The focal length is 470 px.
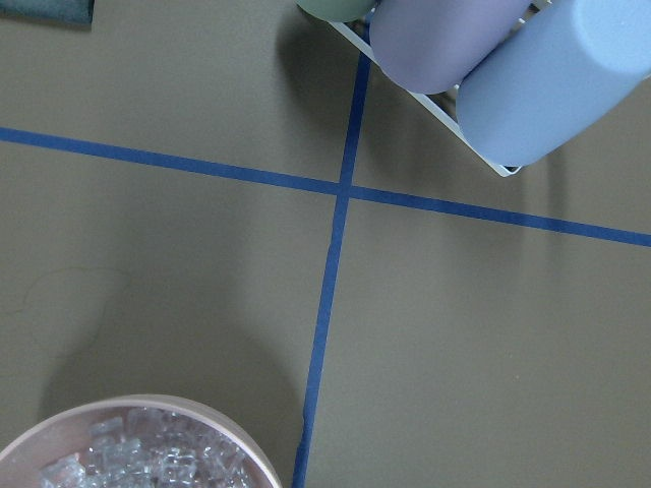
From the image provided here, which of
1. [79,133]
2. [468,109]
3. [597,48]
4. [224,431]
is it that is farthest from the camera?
[79,133]

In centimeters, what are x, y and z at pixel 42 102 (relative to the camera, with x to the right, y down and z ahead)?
(-22.0, -10.9, 36.3)

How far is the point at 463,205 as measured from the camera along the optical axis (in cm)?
38.3

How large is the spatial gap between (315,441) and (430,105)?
11.16 inches

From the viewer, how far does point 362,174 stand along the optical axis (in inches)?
14.90

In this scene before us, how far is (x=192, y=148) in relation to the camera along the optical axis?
1.214 ft

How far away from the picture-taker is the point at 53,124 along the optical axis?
1.193ft

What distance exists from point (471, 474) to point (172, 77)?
39.7 centimetres

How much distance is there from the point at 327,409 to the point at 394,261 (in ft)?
0.423

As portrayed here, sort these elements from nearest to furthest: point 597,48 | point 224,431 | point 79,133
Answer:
point 597,48 → point 224,431 → point 79,133

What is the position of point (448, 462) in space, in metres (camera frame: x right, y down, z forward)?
(0.098, 0.177, 0.379)

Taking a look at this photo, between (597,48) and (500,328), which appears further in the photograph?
(500,328)

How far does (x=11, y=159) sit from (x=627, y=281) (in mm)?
503

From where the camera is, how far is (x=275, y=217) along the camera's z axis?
0.374 m

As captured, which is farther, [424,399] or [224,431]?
[424,399]

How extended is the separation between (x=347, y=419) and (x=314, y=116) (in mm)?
243

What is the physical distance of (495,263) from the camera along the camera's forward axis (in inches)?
15.13

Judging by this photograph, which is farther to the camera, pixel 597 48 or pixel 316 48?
pixel 316 48

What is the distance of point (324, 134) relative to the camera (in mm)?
377

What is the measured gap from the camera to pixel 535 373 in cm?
38.5

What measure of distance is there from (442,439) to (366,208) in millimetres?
196

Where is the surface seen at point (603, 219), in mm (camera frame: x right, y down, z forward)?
(230, -20, 391)

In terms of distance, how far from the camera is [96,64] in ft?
1.202
